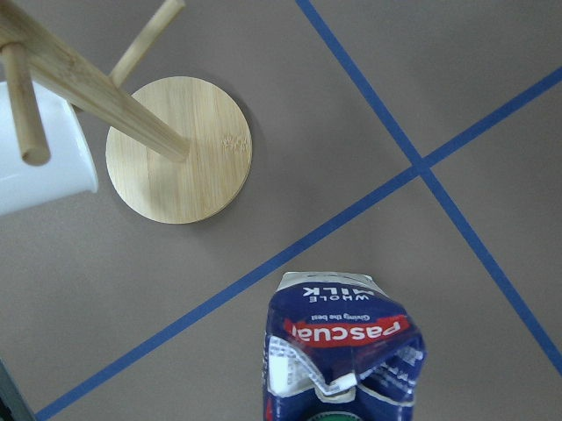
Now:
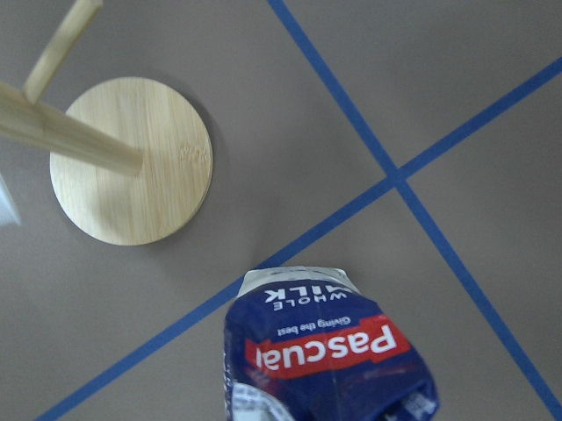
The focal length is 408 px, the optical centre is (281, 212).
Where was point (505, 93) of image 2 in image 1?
[522, 90]
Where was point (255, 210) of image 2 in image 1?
[289, 194]
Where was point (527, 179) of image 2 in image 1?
[542, 169]
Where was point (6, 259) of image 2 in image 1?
[64, 235]
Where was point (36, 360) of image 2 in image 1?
[88, 327]
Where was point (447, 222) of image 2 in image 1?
[467, 208]
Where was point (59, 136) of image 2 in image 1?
[132, 117]
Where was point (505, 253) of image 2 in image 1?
[521, 238]
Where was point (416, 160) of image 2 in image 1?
[439, 151]
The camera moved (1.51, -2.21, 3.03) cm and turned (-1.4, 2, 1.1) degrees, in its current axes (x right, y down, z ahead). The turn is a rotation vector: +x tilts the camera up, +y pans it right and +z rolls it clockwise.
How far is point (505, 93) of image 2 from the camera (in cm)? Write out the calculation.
In image 1: (522, 90)
Lens distortion: small
With the camera's turn undone = (522, 90) rotated by (1.4, -2, -1.1) degrees = (502, 77)
Parallax in y = 77 - 93 = -16 px
Pixels from centre = 77 - 212 = -135 px
Depth = (focal length * move down - pixels from centre * move ahead) / parallax = (408 * (-2.21) - (-135) * 3.03) / (-16) = (-901.68 - (-409.05)) / (-16) = -492.63 / (-16) = 30.8 cm
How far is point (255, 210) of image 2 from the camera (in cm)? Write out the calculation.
In image 1: (289, 194)
Lens distortion: small
With the camera's turn undone = (289, 194) rotated by (1.4, -2, -1.1) degrees = (274, 184)
Parallax in y = 184 - 210 = -26 px
Pixels from centre = 184 - 212 = -28 px
Depth = (focal length * move down - pixels from centre * move ahead) / parallax = (408 * (-2.21) - (-28) * 3.03) / (-26) = (-901.68 - (-84.84)) / (-26) = -816.84 / (-26) = 31.4 cm
